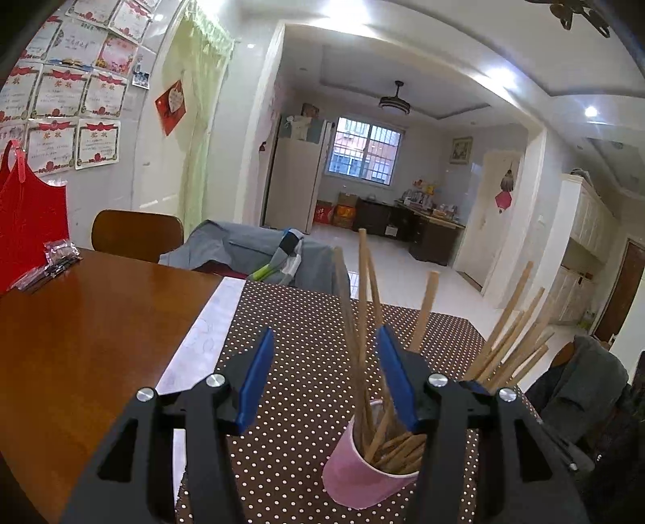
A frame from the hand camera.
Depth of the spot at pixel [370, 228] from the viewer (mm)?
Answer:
Close to 4581 mm.
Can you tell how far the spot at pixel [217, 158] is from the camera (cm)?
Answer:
Around 183.6 cm.
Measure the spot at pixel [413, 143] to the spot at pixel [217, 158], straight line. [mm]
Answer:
That's roughly 4071 mm.
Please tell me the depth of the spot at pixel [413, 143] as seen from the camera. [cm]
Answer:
I'd say 436.6 cm.
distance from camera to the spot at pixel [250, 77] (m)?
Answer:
Looks like 1.576 m.
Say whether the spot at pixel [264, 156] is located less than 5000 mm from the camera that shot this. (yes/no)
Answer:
yes
